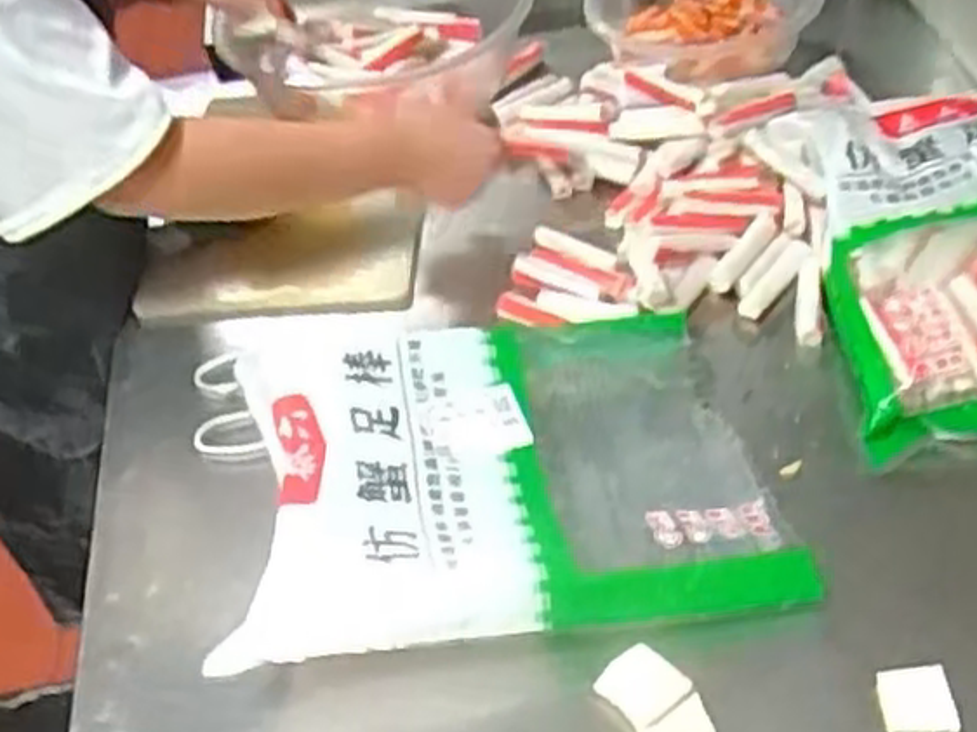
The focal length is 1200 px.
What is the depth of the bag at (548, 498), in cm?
79.2
